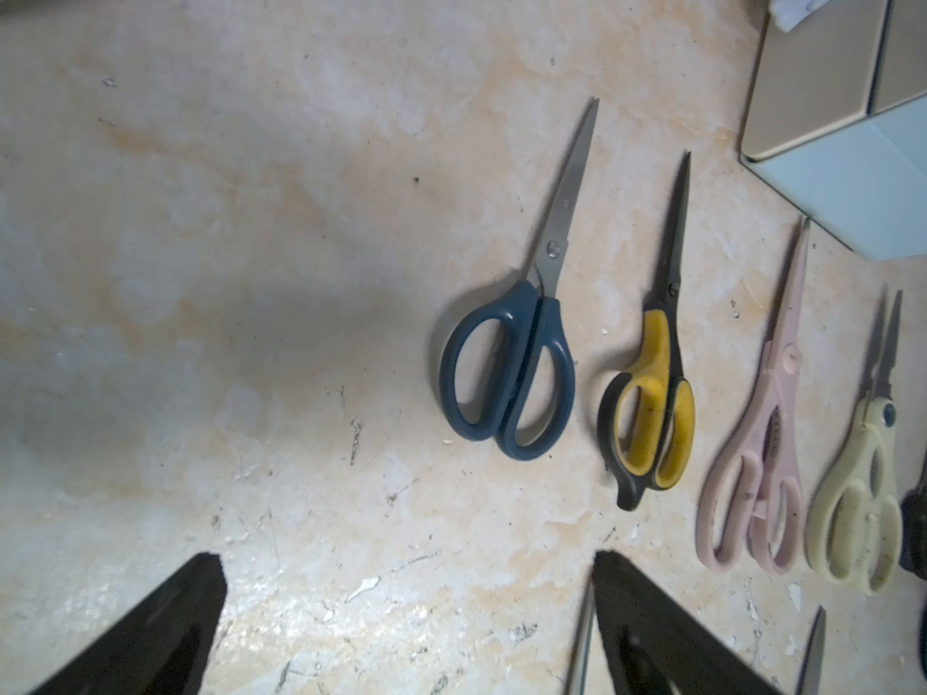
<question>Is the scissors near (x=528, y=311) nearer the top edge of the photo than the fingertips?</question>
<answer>Yes.</answer>
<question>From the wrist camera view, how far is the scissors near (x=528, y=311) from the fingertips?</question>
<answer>Around 4.3 in to the scissors near (x=528, y=311).</answer>
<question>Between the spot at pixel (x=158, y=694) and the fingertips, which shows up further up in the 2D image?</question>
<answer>The fingertips are further up in the 2D image.</answer>
